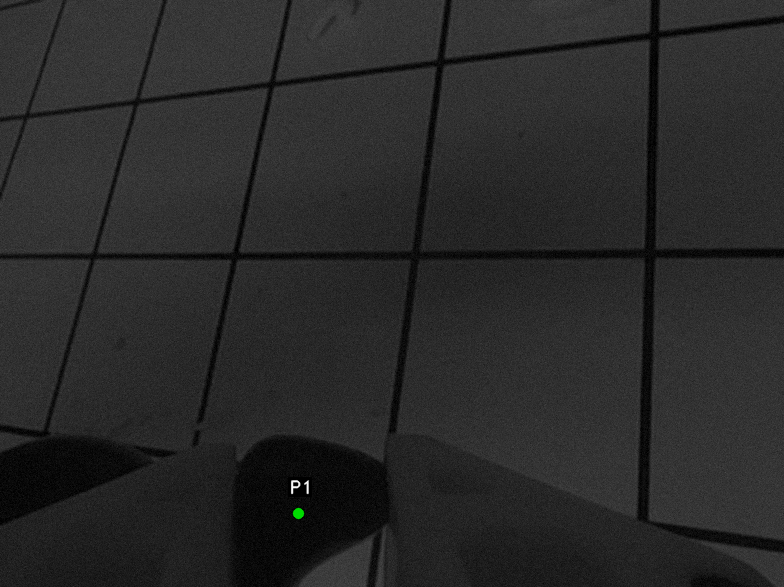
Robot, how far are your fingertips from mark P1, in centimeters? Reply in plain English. Close to 0.4 centimetres.
